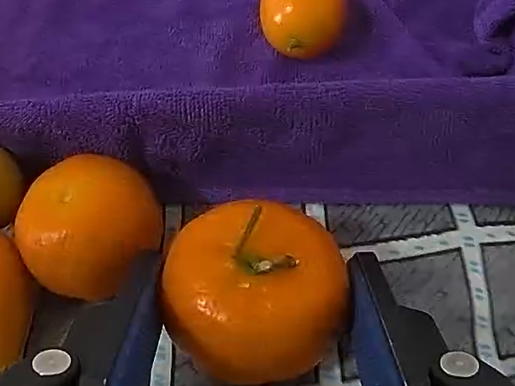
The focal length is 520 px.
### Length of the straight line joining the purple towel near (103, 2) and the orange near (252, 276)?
0.17 meters.

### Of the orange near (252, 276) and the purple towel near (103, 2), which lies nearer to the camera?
The orange.

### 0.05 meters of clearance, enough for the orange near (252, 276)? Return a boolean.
True

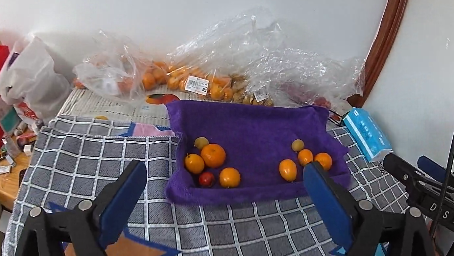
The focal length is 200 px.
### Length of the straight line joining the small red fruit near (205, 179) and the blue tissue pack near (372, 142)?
0.42 meters.

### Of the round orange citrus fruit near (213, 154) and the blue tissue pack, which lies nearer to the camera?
The round orange citrus fruit.

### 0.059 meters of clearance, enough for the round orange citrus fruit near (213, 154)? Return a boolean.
True

